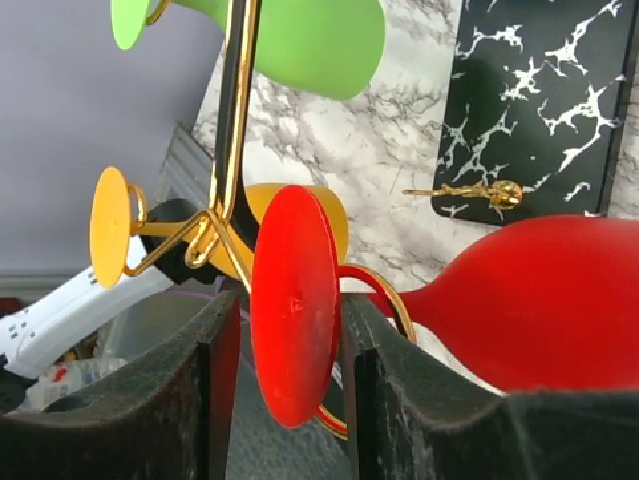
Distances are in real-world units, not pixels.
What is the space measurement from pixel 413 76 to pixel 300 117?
16.5cm

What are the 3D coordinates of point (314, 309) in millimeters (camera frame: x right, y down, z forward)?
(-2, 20, 152)

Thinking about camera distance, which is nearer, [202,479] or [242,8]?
[202,479]

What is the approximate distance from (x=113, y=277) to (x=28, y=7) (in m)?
0.50

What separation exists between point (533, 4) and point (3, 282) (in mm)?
797

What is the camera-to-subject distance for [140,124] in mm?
799

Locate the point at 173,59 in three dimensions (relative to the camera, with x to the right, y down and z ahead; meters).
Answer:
(-0.217, -0.268, 0.767)

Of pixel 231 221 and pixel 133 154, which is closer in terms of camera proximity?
pixel 231 221

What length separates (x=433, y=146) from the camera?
0.48m

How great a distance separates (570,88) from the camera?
1.226 ft

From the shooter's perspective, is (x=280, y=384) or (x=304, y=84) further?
(x=304, y=84)

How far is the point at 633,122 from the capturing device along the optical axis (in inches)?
14.21

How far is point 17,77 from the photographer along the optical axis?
66.4 centimetres

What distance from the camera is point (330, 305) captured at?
0.14m

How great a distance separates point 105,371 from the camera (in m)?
0.92

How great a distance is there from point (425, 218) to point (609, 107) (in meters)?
0.18

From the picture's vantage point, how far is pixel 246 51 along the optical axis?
0.22 m
